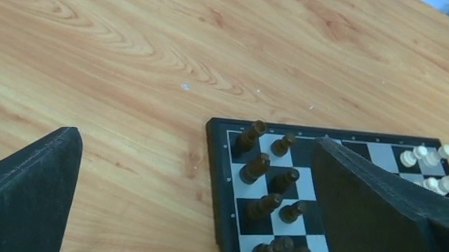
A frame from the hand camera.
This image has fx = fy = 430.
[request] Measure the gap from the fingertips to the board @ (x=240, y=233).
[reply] I estimate 23.3 cm.
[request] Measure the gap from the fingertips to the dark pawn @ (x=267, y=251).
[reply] I estimate 21.4 cm.
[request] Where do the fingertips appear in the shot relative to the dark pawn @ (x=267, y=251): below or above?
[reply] The fingertips appear above the dark pawn @ (x=267, y=251) in the shot.
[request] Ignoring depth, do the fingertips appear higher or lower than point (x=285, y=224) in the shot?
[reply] The fingertips are higher in the shot.
